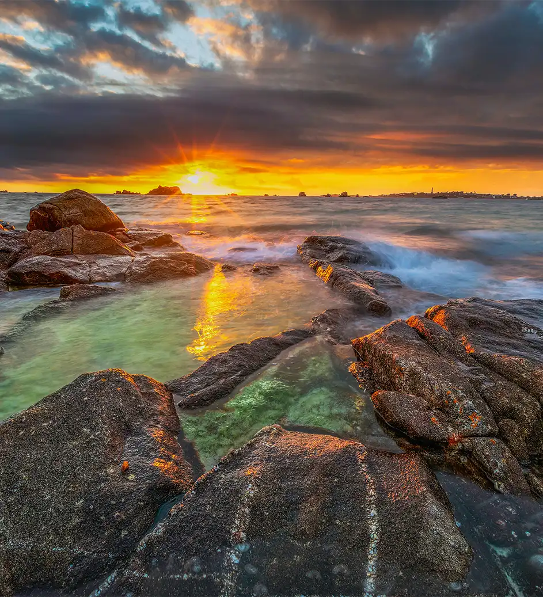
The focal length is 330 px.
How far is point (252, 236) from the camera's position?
22.0 meters

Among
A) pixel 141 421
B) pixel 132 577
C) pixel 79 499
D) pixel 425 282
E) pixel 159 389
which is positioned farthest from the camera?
pixel 425 282

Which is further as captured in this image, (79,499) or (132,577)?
(79,499)

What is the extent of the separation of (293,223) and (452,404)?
25319 mm

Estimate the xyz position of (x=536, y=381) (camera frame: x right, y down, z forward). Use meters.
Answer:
(2.91, 0.91, 3.56)

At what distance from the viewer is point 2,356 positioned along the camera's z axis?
5.26m

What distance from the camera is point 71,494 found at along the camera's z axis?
96.3 inches

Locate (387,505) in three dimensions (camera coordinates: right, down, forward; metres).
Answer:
(0.88, 1.56, 2.45)

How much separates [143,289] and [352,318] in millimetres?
5735

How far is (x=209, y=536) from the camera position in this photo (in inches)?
87.5

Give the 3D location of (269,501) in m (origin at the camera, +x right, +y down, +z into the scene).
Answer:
(-0.02, 1.51, 2.42)

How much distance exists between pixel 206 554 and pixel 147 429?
1369 mm

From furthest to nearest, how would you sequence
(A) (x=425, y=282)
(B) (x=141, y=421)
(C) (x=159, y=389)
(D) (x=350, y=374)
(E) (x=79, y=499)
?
1. (A) (x=425, y=282)
2. (D) (x=350, y=374)
3. (C) (x=159, y=389)
4. (B) (x=141, y=421)
5. (E) (x=79, y=499)

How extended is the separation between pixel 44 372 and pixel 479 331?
21.4 ft

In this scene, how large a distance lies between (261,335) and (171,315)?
232 centimetres

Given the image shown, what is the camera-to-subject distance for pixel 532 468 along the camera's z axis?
3041mm

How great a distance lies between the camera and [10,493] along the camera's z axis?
2.38 metres

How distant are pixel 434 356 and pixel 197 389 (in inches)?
121

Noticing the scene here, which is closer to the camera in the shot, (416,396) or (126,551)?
(126,551)

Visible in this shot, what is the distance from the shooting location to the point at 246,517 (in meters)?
2.32

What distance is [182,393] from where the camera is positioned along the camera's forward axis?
4242 mm

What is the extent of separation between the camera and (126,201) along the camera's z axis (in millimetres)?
68562

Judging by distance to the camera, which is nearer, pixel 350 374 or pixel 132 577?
pixel 132 577
